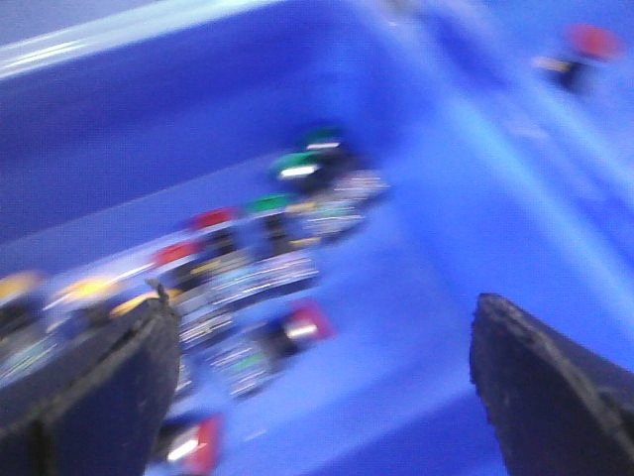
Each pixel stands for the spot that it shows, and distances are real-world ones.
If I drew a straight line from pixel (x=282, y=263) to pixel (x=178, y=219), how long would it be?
Roughly 105 millimeters.
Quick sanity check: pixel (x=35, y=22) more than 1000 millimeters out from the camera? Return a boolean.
False
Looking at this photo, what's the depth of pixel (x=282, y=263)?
Roughly 373 millimeters.
